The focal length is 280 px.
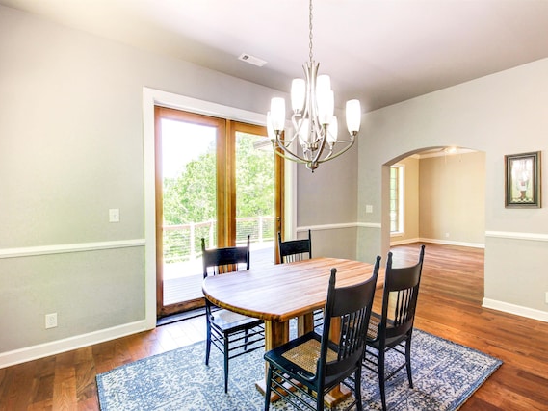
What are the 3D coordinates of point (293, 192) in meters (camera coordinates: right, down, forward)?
(0.29, -0.18, 4.05)

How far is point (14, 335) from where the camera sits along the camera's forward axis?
2.38 m

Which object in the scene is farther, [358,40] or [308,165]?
[358,40]

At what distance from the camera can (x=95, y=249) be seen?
270cm

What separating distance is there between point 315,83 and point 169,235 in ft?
7.56

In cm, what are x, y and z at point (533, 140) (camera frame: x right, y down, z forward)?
(294, -74, 301)

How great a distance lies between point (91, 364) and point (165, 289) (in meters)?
1.03

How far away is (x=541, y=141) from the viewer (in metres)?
2.95

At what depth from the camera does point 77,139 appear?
2.62 metres

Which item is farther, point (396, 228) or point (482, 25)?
point (396, 228)

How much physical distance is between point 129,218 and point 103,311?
921 mm

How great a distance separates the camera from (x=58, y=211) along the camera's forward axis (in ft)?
8.33

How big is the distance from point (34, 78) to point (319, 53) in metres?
2.58

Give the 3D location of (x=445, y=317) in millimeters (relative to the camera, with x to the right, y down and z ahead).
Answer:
(1977, 1286, 3092)

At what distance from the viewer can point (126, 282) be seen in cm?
287

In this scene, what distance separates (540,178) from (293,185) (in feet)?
9.53

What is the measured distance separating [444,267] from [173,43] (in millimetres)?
5829

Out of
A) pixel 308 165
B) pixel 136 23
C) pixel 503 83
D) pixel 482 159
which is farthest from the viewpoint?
pixel 482 159

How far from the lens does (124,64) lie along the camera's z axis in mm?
2837

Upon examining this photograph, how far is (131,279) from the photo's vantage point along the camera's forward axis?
9.50 ft

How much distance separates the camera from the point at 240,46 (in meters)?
2.79

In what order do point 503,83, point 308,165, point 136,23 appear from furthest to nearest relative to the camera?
point 503,83, point 136,23, point 308,165

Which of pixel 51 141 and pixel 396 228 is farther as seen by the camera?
pixel 396 228
